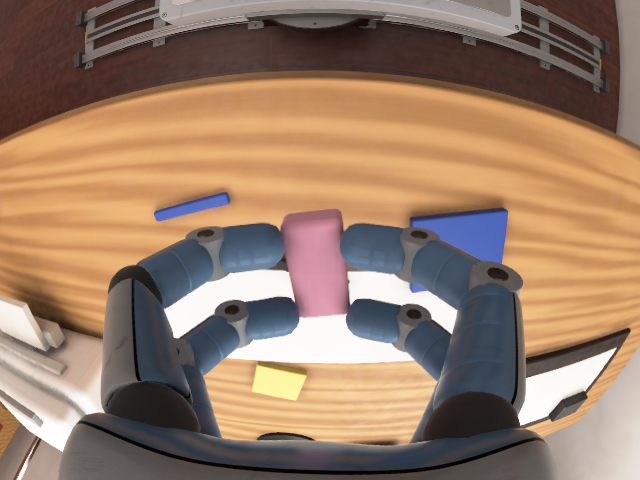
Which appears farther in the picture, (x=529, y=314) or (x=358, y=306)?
(x=529, y=314)

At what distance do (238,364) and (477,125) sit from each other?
594 millimetres

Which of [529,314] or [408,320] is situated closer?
[408,320]

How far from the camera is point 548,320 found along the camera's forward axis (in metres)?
0.49

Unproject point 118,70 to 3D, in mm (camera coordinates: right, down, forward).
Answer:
(-880, -740, 887)

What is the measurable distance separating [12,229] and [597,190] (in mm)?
1266

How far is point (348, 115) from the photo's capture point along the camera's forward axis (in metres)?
0.34

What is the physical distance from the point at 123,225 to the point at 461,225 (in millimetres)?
529

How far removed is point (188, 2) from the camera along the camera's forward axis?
0.585ft

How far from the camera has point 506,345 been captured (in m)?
0.05

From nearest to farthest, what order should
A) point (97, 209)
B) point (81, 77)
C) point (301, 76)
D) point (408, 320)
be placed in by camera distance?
1. point (408, 320)
2. point (301, 76)
3. point (97, 209)
4. point (81, 77)

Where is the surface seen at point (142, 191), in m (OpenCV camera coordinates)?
(-0.270, -0.074, 0.377)

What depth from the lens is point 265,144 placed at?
352 millimetres

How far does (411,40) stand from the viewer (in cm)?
86.6

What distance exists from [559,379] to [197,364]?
958 millimetres

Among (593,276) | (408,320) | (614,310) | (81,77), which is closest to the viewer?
(408,320)

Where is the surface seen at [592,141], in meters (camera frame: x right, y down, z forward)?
(0.477, -0.172, 0.321)

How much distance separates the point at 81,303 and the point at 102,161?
357 mm

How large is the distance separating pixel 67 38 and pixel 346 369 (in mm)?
1821

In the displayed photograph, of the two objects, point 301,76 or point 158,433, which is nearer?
point 158,433

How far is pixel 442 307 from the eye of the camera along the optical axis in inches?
17.99

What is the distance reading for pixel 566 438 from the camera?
108.0 cm

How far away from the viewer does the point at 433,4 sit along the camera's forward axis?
0.588 ft
